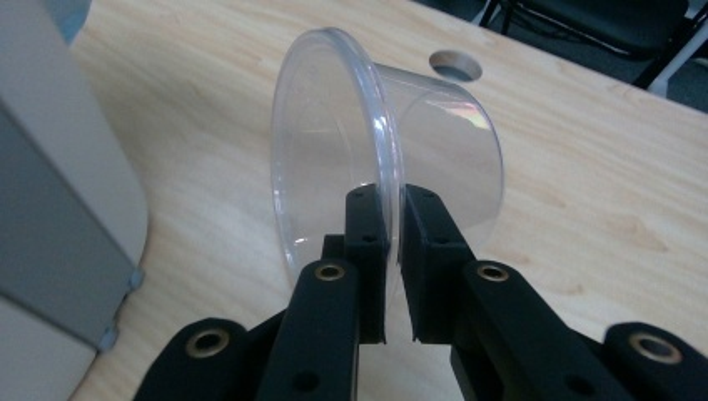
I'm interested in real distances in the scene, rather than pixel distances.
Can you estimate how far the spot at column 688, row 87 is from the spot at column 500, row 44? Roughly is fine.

approx. 1.67 m

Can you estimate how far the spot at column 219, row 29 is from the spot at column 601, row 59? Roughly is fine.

approx. 1.63 m

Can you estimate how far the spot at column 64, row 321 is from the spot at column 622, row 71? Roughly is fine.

approx. 1.79 m

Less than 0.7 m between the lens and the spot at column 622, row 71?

no

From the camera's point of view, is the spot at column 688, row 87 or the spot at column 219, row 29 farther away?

the spot at column 688, row 87

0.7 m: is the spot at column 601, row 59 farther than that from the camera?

yes

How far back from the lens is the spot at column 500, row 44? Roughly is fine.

approx. 0.36 m

